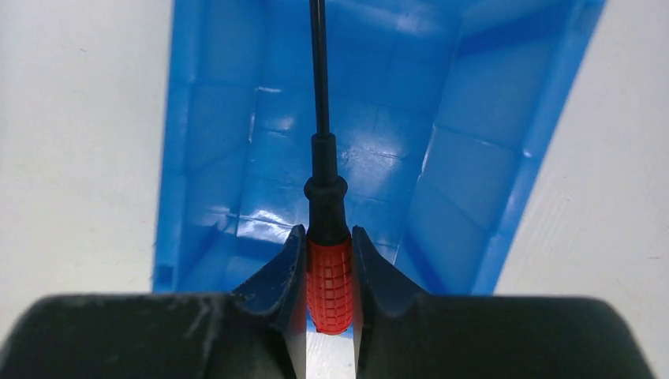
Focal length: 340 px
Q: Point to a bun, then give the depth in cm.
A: This photo doesn't show any bun.
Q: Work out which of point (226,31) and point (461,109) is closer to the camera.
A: point (226,31)
